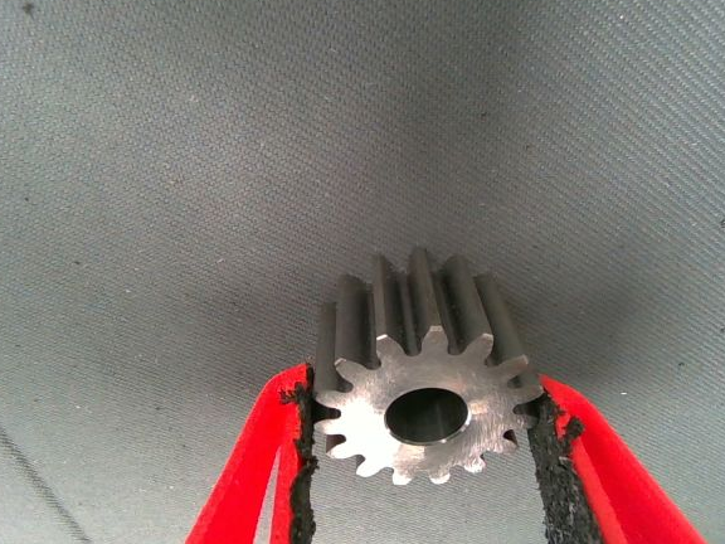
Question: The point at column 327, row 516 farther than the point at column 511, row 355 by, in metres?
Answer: It's 0.070 meters farther away.

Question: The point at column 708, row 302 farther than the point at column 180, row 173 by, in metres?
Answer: It's 0.020 meters farther away.

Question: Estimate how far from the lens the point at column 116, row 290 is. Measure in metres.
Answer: The point at column 116, row 290 sits about 0.099 meters away.

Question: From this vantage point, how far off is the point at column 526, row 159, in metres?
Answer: Estimated at 0.086 meters.

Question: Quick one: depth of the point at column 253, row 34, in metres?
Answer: It's roughly 0.073 meters from the lens.

